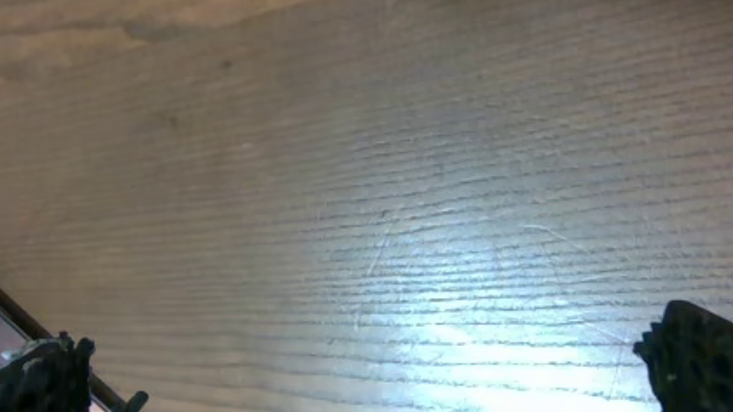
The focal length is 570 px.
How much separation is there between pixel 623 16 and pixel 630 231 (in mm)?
75

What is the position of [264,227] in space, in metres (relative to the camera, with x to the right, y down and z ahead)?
(-0.045, 0.009, 0.249)

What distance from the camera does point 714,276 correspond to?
0.20m

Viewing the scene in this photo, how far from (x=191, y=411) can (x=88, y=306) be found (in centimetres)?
7.5

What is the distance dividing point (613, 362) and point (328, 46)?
162mm

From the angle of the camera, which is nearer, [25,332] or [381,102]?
[381,102]

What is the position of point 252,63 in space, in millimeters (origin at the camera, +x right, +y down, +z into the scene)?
(-48, -60, 232)

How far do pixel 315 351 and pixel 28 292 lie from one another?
16.6cm

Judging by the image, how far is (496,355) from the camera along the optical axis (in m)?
0.23

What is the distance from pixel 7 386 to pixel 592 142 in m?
0.18

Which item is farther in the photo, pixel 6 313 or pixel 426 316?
pixel 6 313

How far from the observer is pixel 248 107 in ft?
0.78

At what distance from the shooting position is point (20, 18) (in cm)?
26.1

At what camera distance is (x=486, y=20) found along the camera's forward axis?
20.1 cm

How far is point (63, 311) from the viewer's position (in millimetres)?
297

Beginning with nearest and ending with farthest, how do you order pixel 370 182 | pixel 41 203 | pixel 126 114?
pixel 370 182
pixel 126 114
pixel 41 203

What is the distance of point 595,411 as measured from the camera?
225mm

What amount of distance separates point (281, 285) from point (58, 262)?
128 mm

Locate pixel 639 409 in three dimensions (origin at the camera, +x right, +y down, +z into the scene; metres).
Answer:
(0.102, 0.076, 0.219)

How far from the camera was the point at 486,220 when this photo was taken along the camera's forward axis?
219 mm

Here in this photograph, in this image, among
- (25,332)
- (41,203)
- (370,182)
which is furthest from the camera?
(25,332)

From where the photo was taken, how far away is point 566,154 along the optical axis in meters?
0.20
